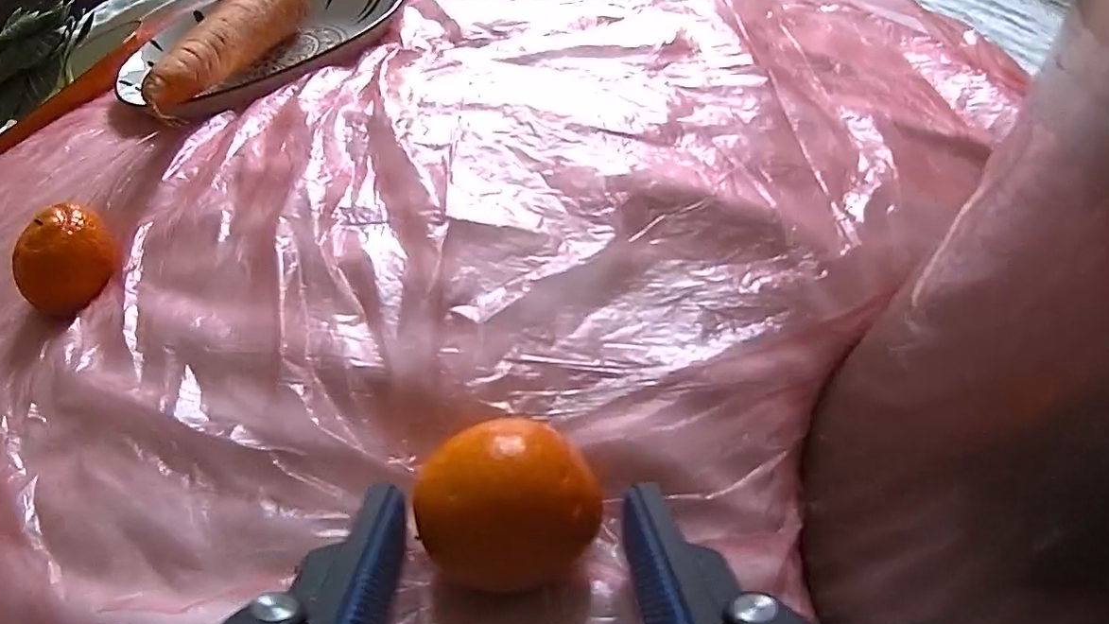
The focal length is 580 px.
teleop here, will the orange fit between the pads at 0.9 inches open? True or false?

false

